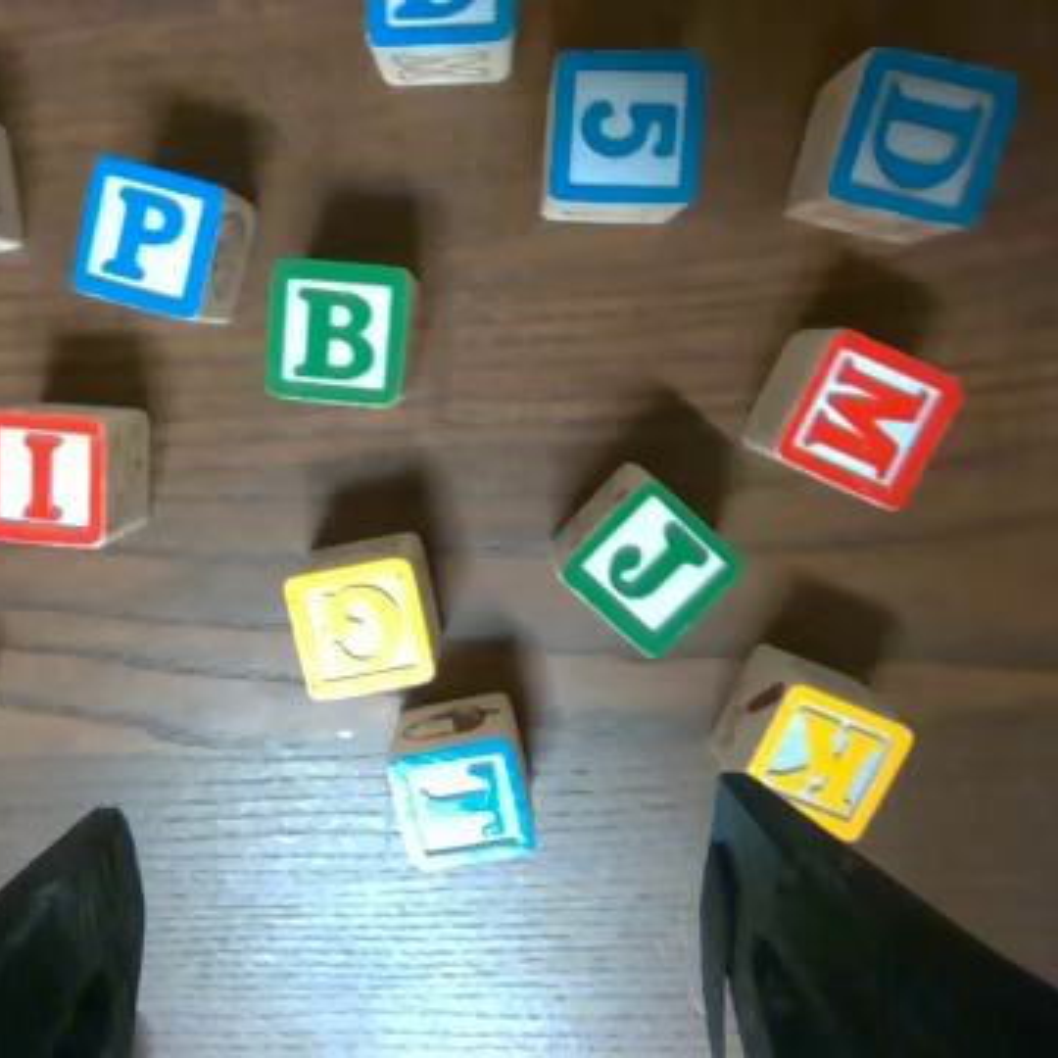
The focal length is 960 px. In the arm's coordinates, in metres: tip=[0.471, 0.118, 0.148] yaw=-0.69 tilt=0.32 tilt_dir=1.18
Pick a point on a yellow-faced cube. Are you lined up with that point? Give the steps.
Yellow-faced cube: pixel (362, 606)
Spot straight below the gripper: (457, 587)
Error right in the picture ≈ -0.020 m
Error up in the picture ≈ 0.001 m
Picture right, in the arm's axes = (cos(yaw), sin(yaw)) = (cos(-0.69), sin(-0.69)) = (0.771, -0.637)
Picture up, in the arm's axes = (-sin(yaw), cos(yaw)) = (0.637, 0.771)
Move = error right × picture right + error up × picture up = -0.020 × (0.771, -0.637) + 0.001 × (0.637, 0.771) = (-0.015, 0.014) m
New position = tip + move = (0.471, 0.118) + (-0.015, 0.014) = (0.456, 0.132) m
Length of the move = √((-0.015)² + 0.014²) = 0.021 m
Lined up (within 0.02 m)? 0.021 ≥ 0.02, so no
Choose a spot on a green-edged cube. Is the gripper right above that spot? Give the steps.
Green-edged cube: pixel (336, 304)
Spot straight below the gripper: (457, 587)
Error right in the picture ≈ -0.025 m
Error up in the picture ≈ 0.068 m
Picture right, in the arm's axes = (cos(yaw), sin(yaw)) = (cos(-0.69), sin(-0.69)) = (0.771, -0.637)
Picture up, in the arm's axes = (-sin(yaw), cos(yaw)) = (0.637, 0.771)
Move = error right × picture right + error up × picture up = -0.025 × (0.771, -0.637) + 0.068 × (0.637, 0.771) = (0.024, 0.068) m
New position = tip + move = (0.471, 0.118) + (0.024, 0.068) = (0.495, 0.186) m
Length of the move = √(0.024² + 0.068²) = 0.072 m
Lined up (within 0.02 m)? 0.072 ≥ 0.02, so no
